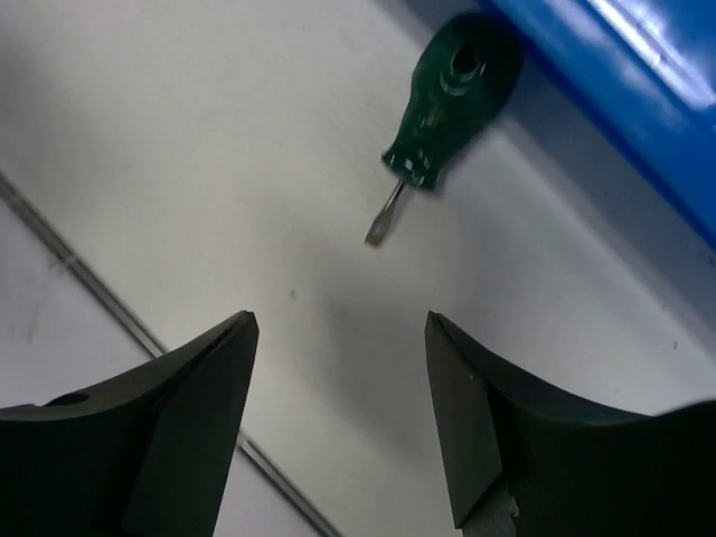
### To crop away whatever lies beyond the screwdriver at (x=468, y=67), on the side opposite the metal strip at (x=11, y=195), which edge of the image would you trim, right or left?
Right.

### Suppose a detector swapped the horizontal pixel positions of the screwdriver at (x=468, y=67) and the metal strip at (x=11, y=195), with x growing rightward. Would the x-value it gives the metal strip at (x=11, y=195) be too large or too small?
Too large.

### Raising the minimum range of a depth filter until one of the screwdriver at (x=468, y=67) or the metal strip at (x=11, y=195) is dropped, which goes first?
The screwdriver.

